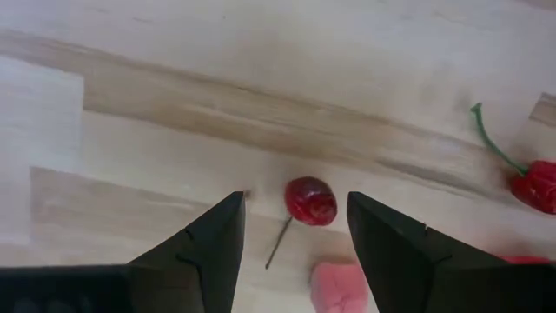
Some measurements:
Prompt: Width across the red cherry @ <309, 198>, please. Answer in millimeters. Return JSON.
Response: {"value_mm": 22}

